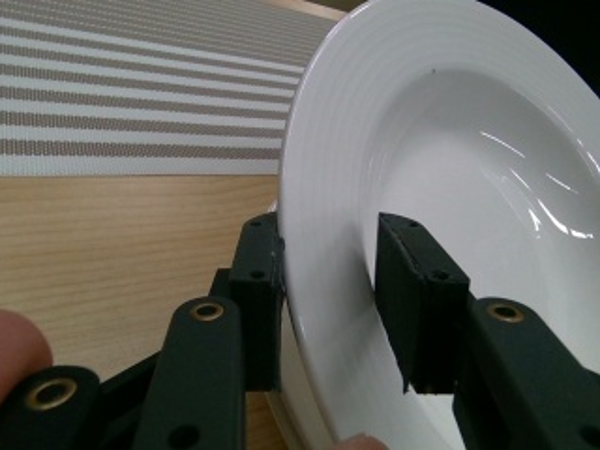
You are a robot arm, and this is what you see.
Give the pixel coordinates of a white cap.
white cap not visible
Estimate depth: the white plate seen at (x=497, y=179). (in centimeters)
19 centimetres
